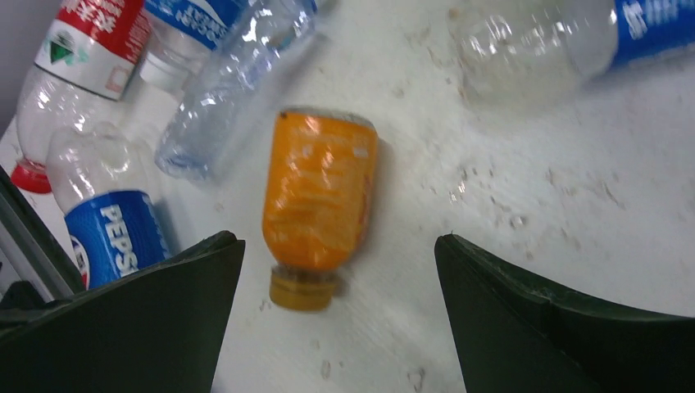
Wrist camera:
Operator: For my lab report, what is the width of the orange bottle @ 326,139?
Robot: To grasp the orange bottle @ 326,139, the gripper must open about 0.060m.
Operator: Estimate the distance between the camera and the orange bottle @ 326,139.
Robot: The camera sees the orange bottle @ 326,139 at a depth of 0.191m.
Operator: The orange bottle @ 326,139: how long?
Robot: Based on the photo, the length of the orange bottle @ 326,139 is estimated at 0.116m.
